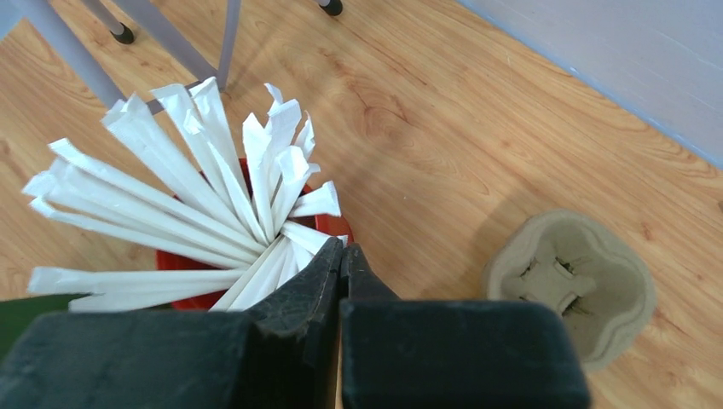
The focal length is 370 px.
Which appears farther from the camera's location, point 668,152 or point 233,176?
point 668,152

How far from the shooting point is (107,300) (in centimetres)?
18.7

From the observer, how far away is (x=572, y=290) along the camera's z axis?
30.5cm

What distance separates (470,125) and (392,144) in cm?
8.1

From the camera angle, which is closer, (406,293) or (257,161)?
(257,161)

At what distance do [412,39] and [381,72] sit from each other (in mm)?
50

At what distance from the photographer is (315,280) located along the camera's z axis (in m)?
0.098

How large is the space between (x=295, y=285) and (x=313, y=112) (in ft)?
1.050

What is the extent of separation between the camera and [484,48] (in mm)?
382

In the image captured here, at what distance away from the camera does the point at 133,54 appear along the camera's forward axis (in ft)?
1.400

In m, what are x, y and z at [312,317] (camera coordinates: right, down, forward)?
(-0.009, 0.023, 0.073)

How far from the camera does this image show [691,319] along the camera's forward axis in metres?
0.322

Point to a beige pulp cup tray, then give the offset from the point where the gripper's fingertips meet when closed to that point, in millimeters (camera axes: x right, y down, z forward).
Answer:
(571, 285), offset (186, 52, 157)

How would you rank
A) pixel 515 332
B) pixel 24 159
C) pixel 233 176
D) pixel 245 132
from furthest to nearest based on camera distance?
pixel 24 159 → pixel 233 176 → pixel 245 132 → pixel 515 332

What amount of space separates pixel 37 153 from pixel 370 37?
0.405 m

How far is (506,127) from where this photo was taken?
36.6cm

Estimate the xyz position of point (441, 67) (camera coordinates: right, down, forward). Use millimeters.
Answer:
(88, -142, 383)

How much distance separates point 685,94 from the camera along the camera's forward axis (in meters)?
0.304
